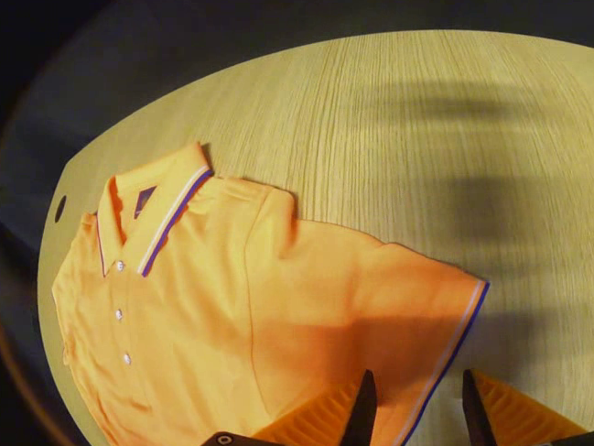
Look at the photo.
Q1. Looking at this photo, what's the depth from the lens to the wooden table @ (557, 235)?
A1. Close to 10.7 cm.

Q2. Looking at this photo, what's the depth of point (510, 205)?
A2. Close to 12.5 cm.

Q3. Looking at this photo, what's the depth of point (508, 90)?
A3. Close to 15.0 cm.

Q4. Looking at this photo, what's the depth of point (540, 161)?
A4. Close to 12.4 cm.

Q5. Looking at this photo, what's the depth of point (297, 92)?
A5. Close to 22.0 cm.

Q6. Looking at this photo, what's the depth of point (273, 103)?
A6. Close to 22.5 cm.

